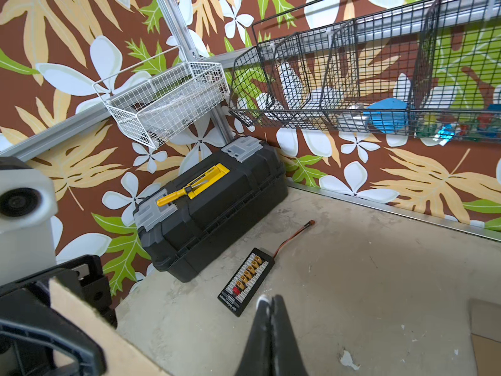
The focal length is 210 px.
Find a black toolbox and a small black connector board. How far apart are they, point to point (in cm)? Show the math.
Black toolbox: at (188, 230), depth: about 50.2 cm
Small black connector board: at (236, 295), depth: about 48.5 cm
Gap in the image plane: about 18.0 cm
Depth gap = 50.2 - 48.5 = 1.7 cm
Distance = sqrt(gap in the image plane^2 + depth gap^2) = sqrt(18.0^2 + 1.7^2) = 18.1 cm
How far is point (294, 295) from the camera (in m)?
0.463
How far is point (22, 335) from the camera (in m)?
0.117
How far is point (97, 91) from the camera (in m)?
0.476
